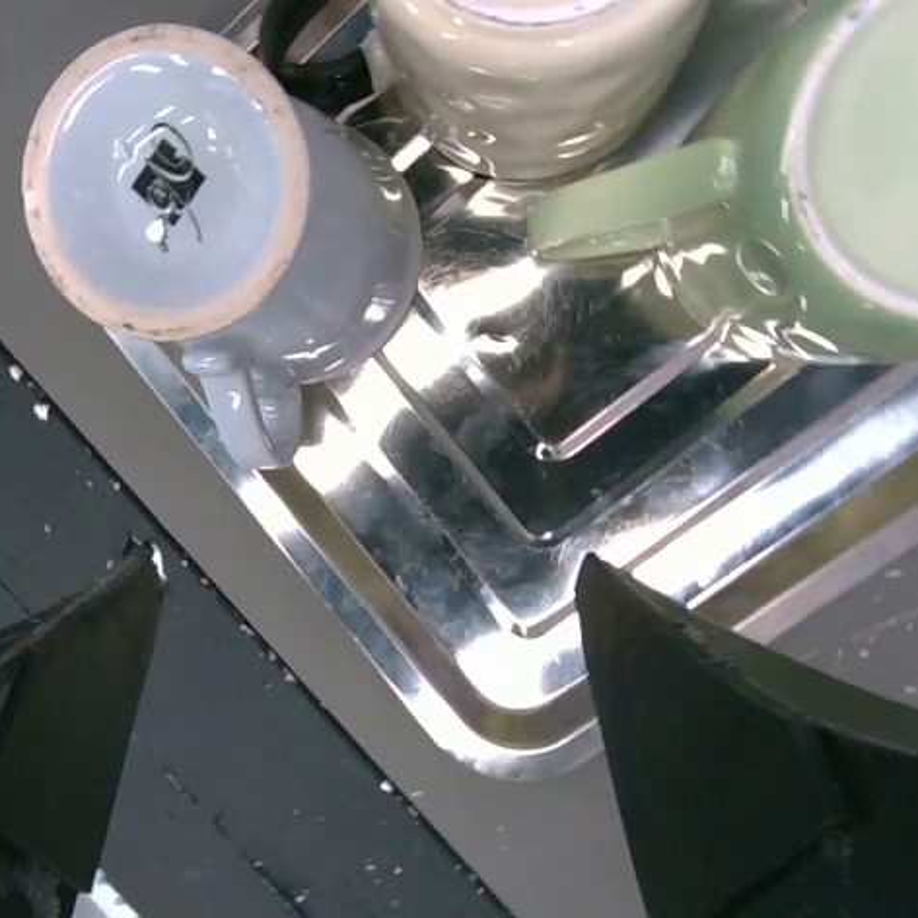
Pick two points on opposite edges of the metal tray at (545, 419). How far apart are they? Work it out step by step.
True size ≈ 20.7 cm
Edges: (369, 107), (771, 610)
Size in the image = sqrt((771 - 369)^2 + (610 - 107)^2) = 644 px
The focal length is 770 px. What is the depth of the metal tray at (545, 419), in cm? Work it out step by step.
Depth = focal length * true size / size in the image = 770 * 20.7 / 644 = 24.8 cm
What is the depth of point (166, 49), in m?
0.158
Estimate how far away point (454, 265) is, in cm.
24.9
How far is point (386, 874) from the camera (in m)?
0.281
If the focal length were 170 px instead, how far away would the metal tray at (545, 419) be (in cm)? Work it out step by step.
Depth = focal length * true size / size in the image = 170 * 20.7 / 644 = 5.5 cm
